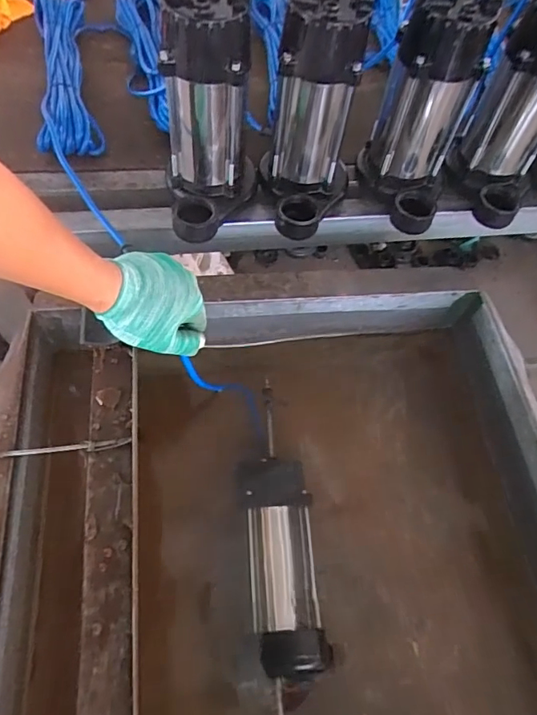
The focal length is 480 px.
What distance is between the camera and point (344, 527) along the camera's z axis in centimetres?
59.2

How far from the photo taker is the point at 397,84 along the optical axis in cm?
57.9

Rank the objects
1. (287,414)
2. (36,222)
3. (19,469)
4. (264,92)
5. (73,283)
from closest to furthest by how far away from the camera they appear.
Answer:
(36,222)
(73,283)
(19,469)
(287,414)
(264,92)

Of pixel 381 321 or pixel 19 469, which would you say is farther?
pixel 381 321

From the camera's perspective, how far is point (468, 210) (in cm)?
67.0

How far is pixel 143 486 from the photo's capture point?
612 mm

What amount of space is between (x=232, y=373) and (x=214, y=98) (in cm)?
36.0

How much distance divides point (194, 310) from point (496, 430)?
0.391 meters

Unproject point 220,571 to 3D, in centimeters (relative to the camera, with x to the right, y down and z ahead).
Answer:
(-5.7, 25.4, 57.5)

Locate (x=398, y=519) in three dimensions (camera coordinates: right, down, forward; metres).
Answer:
(0.159, 0.197, 0.593)

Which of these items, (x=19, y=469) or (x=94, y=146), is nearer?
(x=19, y=469)

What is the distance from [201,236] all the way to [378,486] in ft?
1.231

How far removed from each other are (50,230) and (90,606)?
0.312 metres

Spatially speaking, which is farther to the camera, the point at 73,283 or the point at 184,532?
the point at 184,532

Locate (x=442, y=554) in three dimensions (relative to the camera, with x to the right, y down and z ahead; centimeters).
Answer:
(21.0, 23.7, 58.8)

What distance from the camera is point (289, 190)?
62.1 cm

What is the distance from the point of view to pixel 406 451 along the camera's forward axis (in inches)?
23.72

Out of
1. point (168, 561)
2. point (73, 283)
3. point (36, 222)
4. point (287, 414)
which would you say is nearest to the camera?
point (36, 222)

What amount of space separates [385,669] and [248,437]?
298mm

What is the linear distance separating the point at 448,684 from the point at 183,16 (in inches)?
29.67

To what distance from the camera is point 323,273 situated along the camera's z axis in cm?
60.2

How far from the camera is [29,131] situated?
2.152 ft

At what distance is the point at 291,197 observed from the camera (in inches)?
24.27
